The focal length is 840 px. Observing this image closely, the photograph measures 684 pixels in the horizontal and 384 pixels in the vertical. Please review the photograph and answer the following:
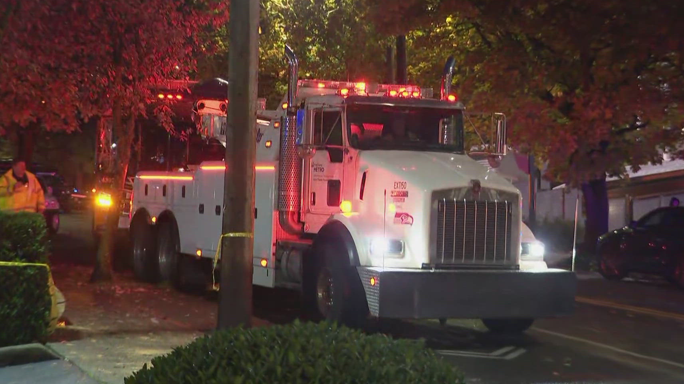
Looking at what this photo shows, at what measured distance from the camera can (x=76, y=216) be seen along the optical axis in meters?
39.7

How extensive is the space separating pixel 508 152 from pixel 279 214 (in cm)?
755

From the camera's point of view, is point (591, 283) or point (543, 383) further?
point (591, 283)

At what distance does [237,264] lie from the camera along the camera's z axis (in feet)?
23.5

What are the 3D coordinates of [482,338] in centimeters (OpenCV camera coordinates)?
(173, 182, 1038)

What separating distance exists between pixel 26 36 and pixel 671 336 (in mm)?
9438

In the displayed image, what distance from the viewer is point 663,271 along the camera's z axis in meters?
17.0

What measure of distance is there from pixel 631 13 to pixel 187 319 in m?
9.55

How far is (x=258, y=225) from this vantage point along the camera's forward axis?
37.8 feet

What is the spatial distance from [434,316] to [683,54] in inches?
348

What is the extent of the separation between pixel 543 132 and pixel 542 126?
0.18 metres

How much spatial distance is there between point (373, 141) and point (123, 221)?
8.12 metres

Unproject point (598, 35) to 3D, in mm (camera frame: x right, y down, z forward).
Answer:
(4909, -3005, 15980)

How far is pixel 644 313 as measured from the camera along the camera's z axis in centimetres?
1295

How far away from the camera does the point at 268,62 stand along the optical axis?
2359 centimetres

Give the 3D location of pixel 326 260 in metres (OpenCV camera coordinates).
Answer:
(-0.19, 0.82, 10.11)

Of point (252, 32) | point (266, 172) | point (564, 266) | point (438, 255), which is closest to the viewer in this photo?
point (252, 32)

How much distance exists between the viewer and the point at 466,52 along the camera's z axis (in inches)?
796

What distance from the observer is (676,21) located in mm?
14486

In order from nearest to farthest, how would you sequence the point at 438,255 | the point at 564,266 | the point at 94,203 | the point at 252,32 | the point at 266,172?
the point at 252,32 < the point at 438,255 < the point at 266,172 < the point at 94,203 < the point at 564,266

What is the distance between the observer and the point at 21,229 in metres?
8.63

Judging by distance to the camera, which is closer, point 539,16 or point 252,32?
point 252,32

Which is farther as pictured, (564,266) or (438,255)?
(564,266)
